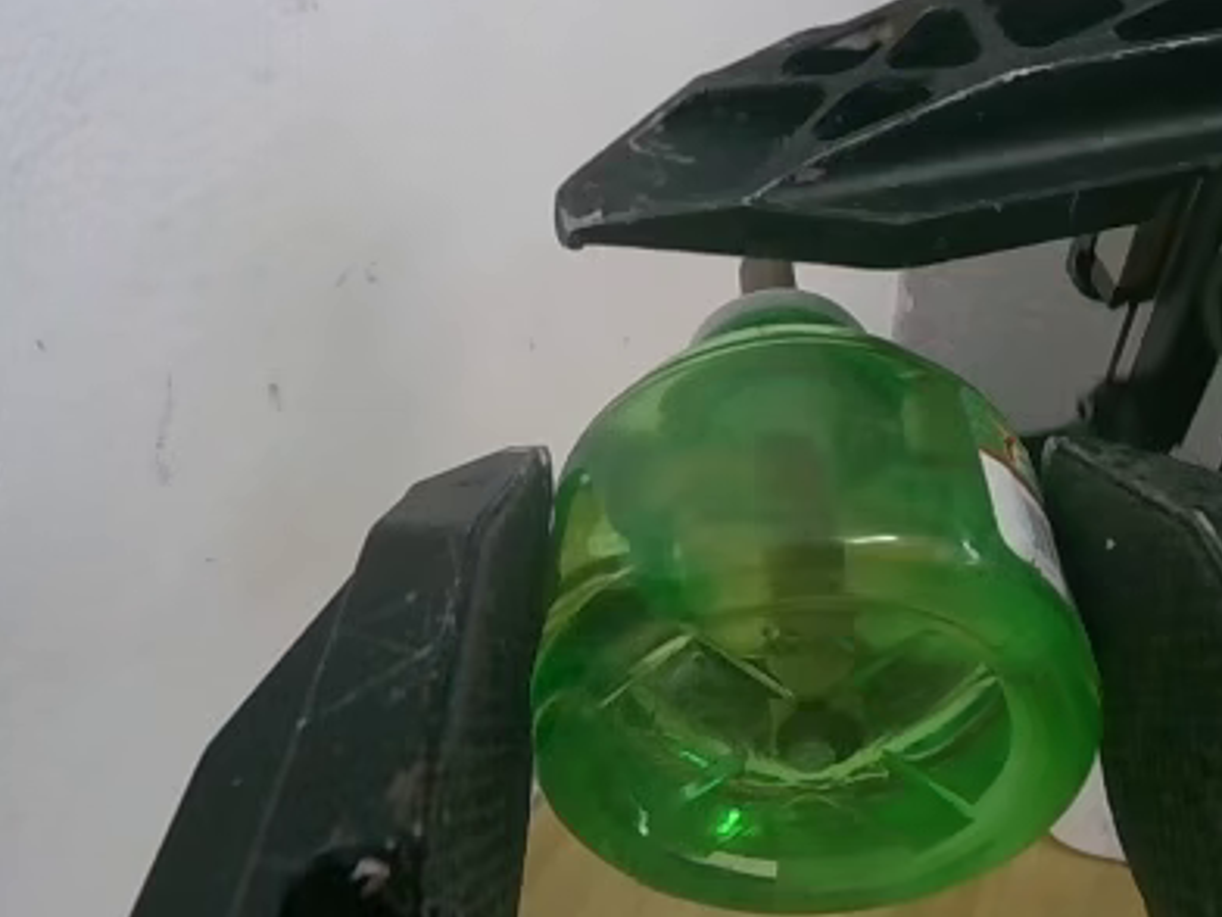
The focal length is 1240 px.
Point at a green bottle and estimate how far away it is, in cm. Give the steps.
Pixel: (812, 622)
Opposite edges: (550, 603), (1070, 603)
Apparent size = 1070 - 550 = 520 px
Physical size: about 3.6 cm
Distance from the camera = focal length * physical size / apparent size = 1240 * 3.6 / 520 = 8.6 cm
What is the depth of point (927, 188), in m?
0.099
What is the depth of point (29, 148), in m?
0.304
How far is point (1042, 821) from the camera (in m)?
0.094
